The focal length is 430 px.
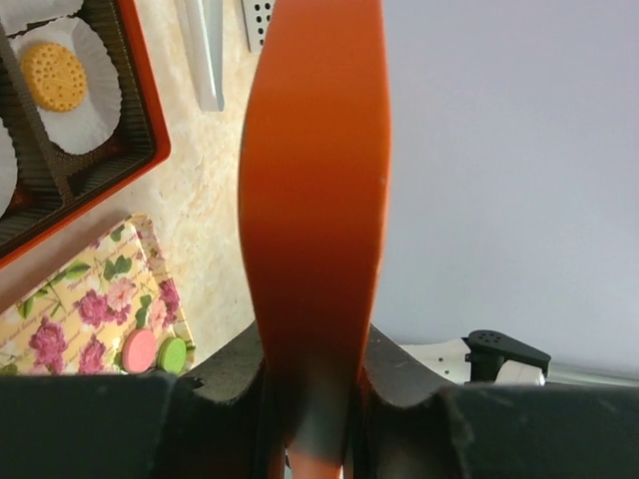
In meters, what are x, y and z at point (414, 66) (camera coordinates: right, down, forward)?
(0.166, -0.302, 0.752)

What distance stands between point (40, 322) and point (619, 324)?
1002 mm

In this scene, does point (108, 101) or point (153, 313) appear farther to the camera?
point (153, 313)

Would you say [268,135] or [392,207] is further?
[392,207]

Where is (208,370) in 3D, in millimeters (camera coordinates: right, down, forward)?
(-20, 24, 78)

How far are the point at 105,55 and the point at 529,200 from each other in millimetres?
739

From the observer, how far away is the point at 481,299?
946mm

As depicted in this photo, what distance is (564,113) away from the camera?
72.1 centimetres

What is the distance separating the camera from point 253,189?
5.3 centimetres

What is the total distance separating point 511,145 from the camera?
771 mm

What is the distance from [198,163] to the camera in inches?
20.54

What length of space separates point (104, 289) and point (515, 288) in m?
0.80

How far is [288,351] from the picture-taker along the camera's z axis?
7.1 centimetres

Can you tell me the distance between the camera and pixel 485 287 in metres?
0.93

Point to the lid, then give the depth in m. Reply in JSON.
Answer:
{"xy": [312, 180], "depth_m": 0.053}

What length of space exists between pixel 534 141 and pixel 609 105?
4.66 inches

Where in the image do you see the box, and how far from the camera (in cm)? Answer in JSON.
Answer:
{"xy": [147, 140], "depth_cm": 36.9}

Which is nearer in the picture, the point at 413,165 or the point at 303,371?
the point at 303,371

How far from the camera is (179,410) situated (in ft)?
0.13
